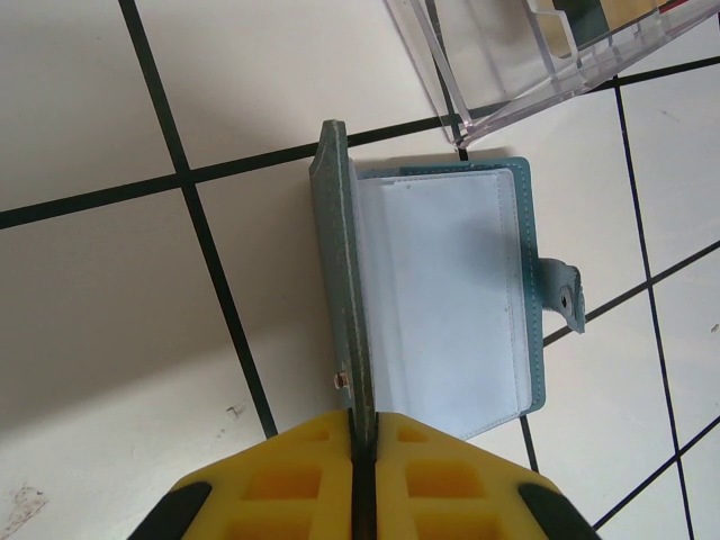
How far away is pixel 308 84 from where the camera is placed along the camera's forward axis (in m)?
0.14

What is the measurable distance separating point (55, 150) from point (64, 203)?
13 millimetres

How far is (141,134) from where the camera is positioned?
0.12m

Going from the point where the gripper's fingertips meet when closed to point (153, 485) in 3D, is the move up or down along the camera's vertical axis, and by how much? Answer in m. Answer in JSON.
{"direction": "down", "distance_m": 0.026}

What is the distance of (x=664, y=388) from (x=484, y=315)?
0.14 meters

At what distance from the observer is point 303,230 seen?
0.14 m

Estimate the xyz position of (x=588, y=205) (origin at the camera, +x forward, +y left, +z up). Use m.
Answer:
(0.202, -0.106, 0.031)

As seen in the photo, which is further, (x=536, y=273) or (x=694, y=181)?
(x=694, y=181)

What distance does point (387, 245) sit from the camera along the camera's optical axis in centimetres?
15.0

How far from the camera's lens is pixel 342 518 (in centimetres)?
5.7

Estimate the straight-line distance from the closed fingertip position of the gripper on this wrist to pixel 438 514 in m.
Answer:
0.04

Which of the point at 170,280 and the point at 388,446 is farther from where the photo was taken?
the point at 170,280

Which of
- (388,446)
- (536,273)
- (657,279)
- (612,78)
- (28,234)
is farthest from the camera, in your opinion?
(657,279)

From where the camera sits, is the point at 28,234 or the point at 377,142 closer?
the point at 28,234

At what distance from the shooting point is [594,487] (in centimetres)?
21.1

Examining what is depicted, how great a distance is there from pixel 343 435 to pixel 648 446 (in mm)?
225

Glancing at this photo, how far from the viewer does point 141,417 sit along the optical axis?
123 millimetres

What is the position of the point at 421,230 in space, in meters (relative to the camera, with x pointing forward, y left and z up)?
(0.155, -0.022, 0.015)

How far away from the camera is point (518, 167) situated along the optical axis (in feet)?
0.56

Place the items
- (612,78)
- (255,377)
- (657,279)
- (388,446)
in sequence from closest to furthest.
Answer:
(388,446)
(255,377)
(612,78)
(657,279)

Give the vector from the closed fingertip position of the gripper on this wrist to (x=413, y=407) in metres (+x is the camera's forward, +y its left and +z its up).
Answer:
(0.068, -0.019, -0.015)

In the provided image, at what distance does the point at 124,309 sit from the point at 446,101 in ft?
0.42

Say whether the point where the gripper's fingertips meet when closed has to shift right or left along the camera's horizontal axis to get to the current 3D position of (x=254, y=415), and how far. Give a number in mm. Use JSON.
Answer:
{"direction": "left", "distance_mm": 33}

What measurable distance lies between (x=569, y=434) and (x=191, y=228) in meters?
0.18

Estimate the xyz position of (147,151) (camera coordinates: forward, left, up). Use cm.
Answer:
(12.1, 5.8, 3.3)

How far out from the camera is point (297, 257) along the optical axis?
0.463ft

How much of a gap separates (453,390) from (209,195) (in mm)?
112
